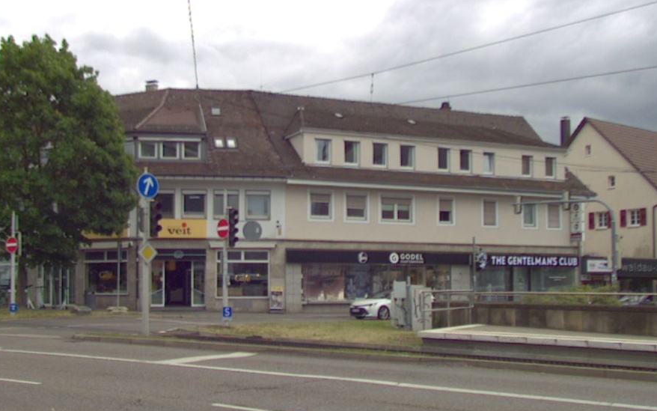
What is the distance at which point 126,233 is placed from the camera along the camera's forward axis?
3064 centimetres

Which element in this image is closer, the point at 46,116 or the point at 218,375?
the point at 218,375

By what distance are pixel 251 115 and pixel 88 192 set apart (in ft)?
52.2

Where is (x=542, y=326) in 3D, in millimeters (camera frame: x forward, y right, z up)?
(18843, 5123, -2875)

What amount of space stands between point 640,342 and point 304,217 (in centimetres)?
2413

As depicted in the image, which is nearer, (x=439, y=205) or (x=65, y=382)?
(x=65, y=382)

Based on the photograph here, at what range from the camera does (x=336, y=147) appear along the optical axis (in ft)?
134

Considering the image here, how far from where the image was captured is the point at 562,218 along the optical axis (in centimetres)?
4736

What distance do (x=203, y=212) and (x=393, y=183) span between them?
11.1m

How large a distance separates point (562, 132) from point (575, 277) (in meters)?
16.3

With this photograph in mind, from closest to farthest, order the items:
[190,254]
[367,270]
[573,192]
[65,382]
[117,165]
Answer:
[65,382] < [117,165] < [190,254] < [367,270] < [573,192]

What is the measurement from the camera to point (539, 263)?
45.8m

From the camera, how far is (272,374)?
12527mm

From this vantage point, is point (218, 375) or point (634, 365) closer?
point (218, 375)

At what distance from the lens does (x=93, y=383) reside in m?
10.7

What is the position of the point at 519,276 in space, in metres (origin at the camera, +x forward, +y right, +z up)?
(47.12, 11.40, -4.25)

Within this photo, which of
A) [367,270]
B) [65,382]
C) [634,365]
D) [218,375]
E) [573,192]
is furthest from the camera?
[573,192]

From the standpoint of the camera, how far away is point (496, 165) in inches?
1799

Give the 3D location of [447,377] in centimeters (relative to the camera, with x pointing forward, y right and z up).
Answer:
(1257, 192, -277)

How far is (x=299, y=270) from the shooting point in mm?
38872

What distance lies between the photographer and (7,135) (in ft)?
98.2

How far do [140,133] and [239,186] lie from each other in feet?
19.0

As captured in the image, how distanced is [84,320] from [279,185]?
44.2 ft
